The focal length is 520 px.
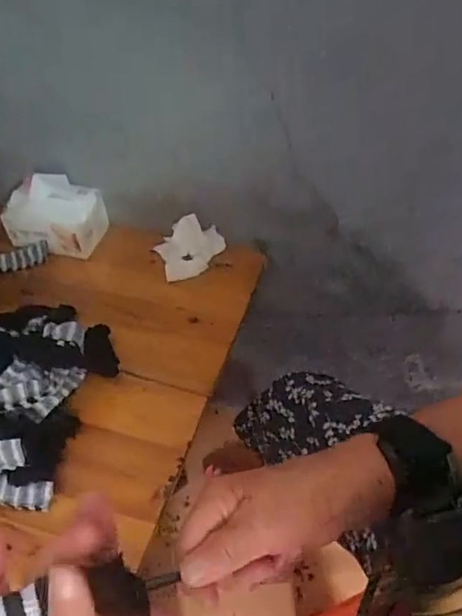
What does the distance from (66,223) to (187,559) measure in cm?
62.9

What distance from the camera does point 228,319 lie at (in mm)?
712

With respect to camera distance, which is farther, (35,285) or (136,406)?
(35,285)

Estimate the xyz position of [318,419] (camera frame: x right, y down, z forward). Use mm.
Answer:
(99, 128, 589)

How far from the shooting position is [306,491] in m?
0.297

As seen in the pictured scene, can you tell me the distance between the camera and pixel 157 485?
1.828 feet

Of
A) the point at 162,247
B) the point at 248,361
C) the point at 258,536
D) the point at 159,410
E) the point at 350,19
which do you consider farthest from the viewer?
the point at 248,361

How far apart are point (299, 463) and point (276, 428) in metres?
0.317

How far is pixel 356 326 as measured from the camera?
85.3cm

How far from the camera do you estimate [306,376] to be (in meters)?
0.643

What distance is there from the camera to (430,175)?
1.992 feet

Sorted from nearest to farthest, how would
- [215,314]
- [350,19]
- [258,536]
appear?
1. [258,536]
2. [350,19]
3. [215,314]

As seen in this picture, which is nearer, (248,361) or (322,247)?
(322,247)

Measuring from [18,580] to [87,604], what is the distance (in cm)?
32.2

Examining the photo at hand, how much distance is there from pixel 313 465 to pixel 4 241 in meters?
0.733

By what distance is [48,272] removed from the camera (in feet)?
2.579

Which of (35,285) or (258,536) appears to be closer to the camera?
(258,536)

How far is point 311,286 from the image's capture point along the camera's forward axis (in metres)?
0.799

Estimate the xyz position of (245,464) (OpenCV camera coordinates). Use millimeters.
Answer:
(30, 318, 1029)

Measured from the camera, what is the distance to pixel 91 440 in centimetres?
59.6

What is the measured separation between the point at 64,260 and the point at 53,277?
34 mm

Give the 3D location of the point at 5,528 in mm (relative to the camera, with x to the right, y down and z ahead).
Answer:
(-243, 237, 525)

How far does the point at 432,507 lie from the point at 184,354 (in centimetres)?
41.4
